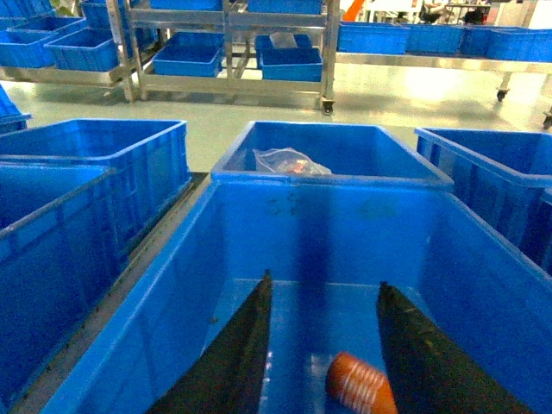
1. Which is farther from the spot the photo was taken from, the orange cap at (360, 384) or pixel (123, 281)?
Pixel (123, 281) is the more distant one.
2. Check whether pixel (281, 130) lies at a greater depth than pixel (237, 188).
Yes.
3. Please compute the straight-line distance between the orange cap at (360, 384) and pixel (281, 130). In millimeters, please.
My estimate is 697 millimetres.
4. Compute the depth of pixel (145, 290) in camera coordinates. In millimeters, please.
243 millimetres, roughly.
